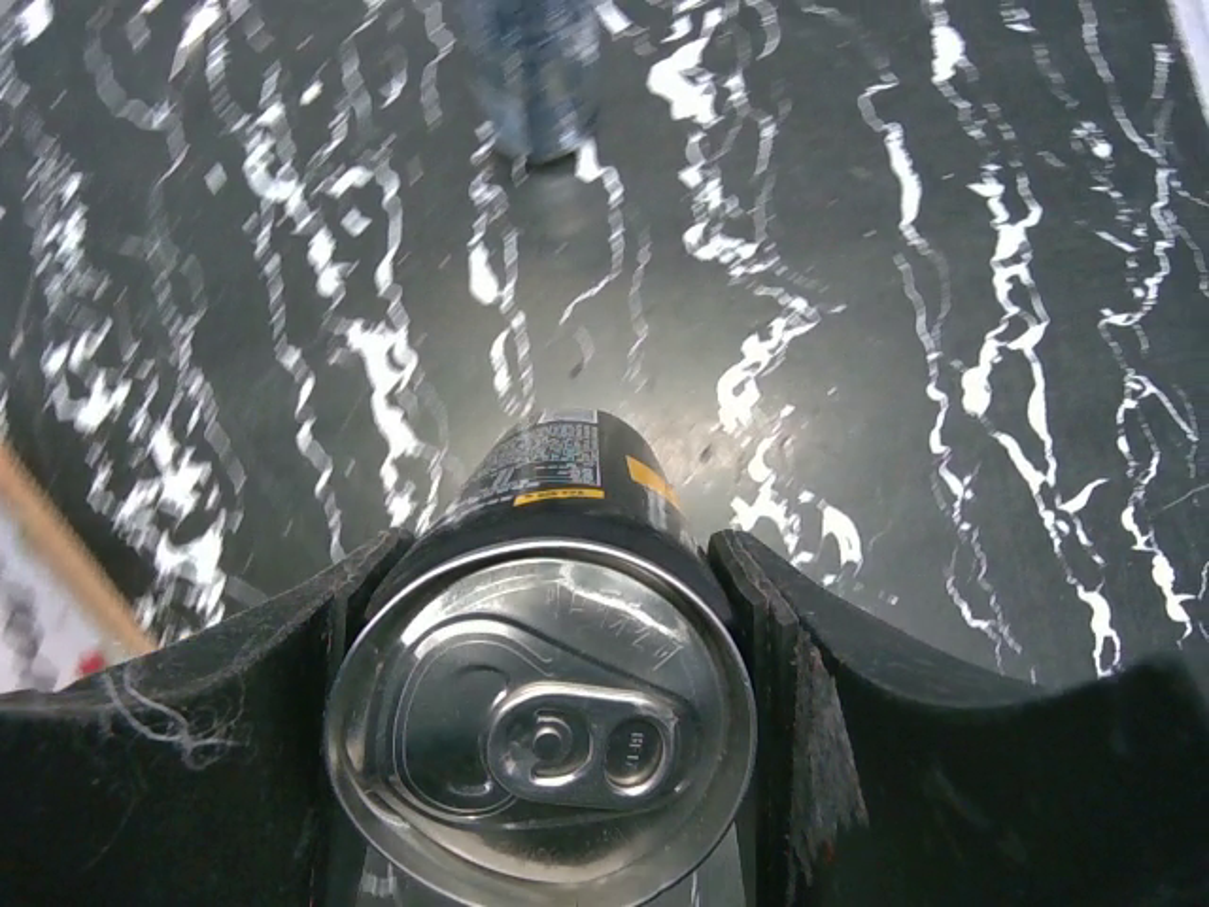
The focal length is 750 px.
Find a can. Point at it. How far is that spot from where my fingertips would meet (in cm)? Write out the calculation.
Where the fingertips would meet: pixel (565, 544), depth: about 14.9 cm
Can: pixel (539, 735), depth: about 9.5 cm
Ahead = object depth - fingertip depth = 9.5 - 14.9 = -5.4 cm
Right of the fingertips: about 0.0 cm
Down from the fingertips: about 1.9 cm
Straight-line distance = sqrt(ahead^2 + right^2 + down^2) = sqrt((-5.4)^2 + 0.0^2 + 1.9^2) = 5.7 cm
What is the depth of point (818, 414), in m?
0.33
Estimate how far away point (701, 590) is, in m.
0.10
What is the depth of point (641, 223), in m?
0.34
